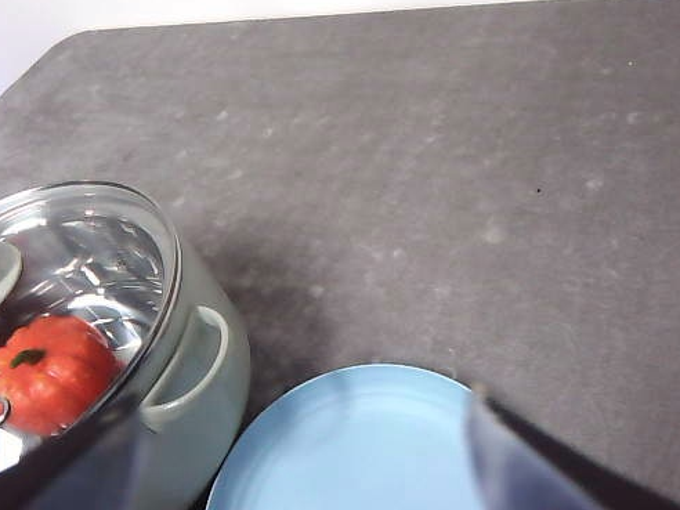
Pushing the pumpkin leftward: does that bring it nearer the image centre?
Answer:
no
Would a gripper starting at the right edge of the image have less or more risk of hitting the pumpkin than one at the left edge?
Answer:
less
